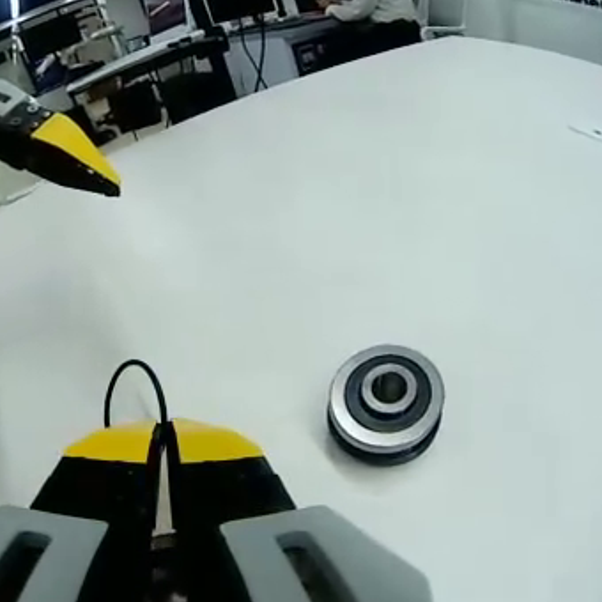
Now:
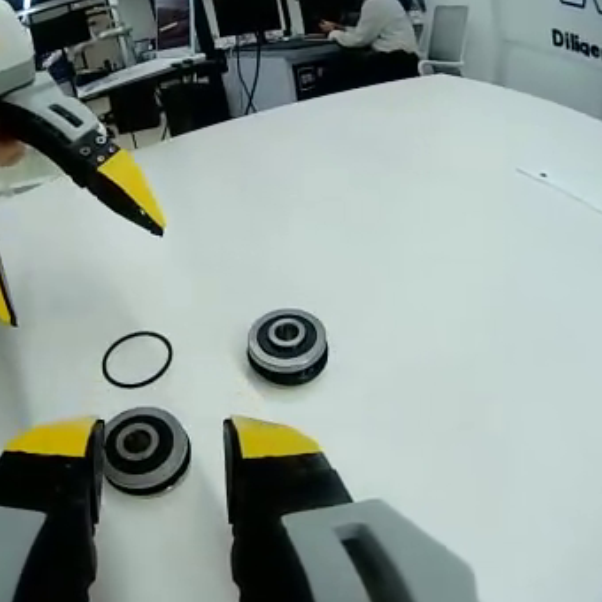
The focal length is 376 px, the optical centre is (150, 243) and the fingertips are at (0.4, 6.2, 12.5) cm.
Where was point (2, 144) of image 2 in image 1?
out of view
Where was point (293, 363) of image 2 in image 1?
[400, 441]
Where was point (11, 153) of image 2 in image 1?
out of view
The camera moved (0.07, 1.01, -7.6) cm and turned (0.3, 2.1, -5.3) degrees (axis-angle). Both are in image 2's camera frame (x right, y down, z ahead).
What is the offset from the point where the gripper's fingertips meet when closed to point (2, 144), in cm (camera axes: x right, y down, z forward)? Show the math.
In image 1: out of view, so can't triangulate
Estimated depth ≈ 23.2 cm
Right of the camera ≈ -9.9 cm
Down from the camera ≈ -6.7 cm
From the fingertips = (right, down, depth) − fingertips = (-9.9, -6.7, 23.2) − (0.4, 6.2, 12.5) = (-10.3, -12.9, 10.7) cm
Between the fingers? no
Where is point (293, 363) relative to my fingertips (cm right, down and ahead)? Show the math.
In image 1: (400, 441)
Lens distortion: too large to triangulate
Estimated depth ≈ 16.6 cm
Right of the camera ≈ 6.9 cm
Down from the camera ≈ 5.8 cm
From the fingertips = (right, down, depth) − fingertips = (6.9, 5.8, 16.6) − (0.4, 6.2, 12.5) = (6.5, -0.4, 4.1) cm
Between the fingers? no
